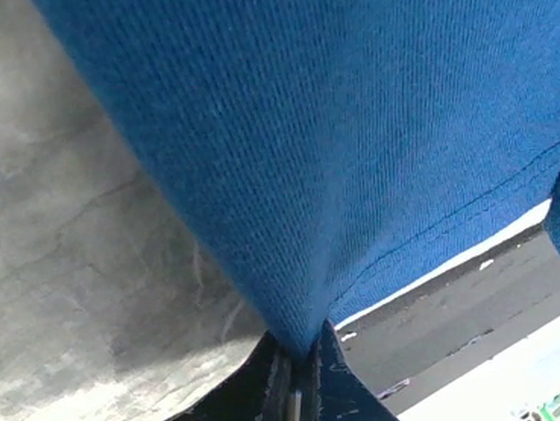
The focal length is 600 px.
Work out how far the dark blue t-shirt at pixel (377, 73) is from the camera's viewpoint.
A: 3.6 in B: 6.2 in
A

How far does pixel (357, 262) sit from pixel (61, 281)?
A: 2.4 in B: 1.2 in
A

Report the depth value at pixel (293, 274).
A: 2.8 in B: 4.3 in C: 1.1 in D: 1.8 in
B

